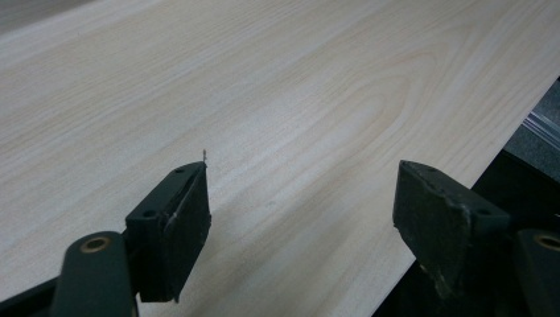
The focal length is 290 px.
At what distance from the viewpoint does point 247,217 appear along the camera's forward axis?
12.0 centimetres

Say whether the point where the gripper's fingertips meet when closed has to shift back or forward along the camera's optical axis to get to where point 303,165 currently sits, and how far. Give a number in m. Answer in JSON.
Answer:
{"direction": "forward", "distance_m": 0.020}

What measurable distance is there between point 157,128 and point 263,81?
5.8 cm

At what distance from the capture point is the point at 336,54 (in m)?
0.166

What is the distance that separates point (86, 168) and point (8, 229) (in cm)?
3.3

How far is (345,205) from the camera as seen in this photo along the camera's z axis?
0.418ft

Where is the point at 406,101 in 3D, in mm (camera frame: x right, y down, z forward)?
(70, -32, 158)

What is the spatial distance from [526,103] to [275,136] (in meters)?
0.153

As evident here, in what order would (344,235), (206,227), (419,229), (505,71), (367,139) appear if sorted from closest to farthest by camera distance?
(419,229), (206,227), (344,235), (367,139), (505,71)

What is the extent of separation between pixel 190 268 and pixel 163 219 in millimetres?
22

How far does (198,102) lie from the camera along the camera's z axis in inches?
5.54

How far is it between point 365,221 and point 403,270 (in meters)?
0.025

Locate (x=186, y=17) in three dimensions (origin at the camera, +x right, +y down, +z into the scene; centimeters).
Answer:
(-5.3, -8.1, 16.3)

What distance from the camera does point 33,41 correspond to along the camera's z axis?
0.143 meters

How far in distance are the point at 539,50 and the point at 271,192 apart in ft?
0.680

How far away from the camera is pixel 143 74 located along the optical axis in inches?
5.65

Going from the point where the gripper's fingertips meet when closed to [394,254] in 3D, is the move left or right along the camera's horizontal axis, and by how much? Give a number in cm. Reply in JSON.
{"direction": "right", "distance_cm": 3.9}

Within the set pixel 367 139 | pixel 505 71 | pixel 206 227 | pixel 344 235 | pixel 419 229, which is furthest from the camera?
pixel 505 71

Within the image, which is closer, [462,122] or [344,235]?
[344,235]

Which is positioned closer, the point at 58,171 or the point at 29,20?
the point at 58,171

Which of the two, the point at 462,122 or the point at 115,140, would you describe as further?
the point at 462,122

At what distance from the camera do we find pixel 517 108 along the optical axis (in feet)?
0.544

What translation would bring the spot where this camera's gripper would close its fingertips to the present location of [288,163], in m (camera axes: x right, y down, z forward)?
(-0.006, -0.005, 0.019)

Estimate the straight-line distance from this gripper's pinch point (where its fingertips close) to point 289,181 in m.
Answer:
0.017

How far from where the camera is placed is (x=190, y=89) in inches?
5.64

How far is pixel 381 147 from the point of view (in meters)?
0.143

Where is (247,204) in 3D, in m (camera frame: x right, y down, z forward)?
(-0.014, 0.019, 0.122)
